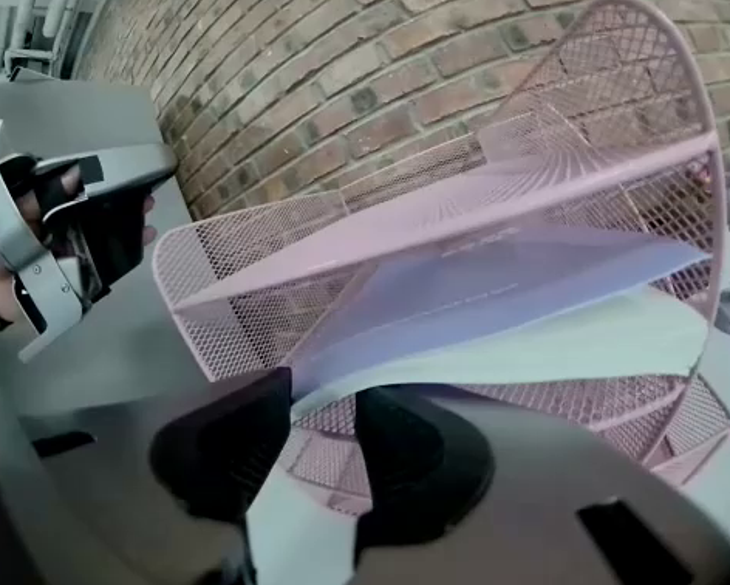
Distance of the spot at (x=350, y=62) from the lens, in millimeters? 265
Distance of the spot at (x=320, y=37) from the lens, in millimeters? 247
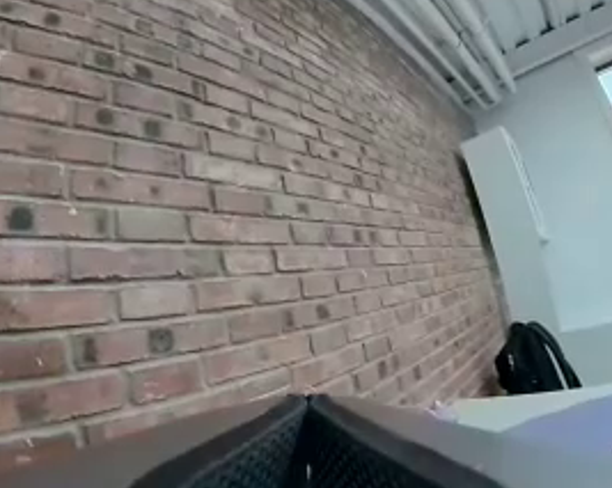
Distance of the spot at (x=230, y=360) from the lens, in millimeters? 547
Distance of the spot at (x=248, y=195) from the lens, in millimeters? 675
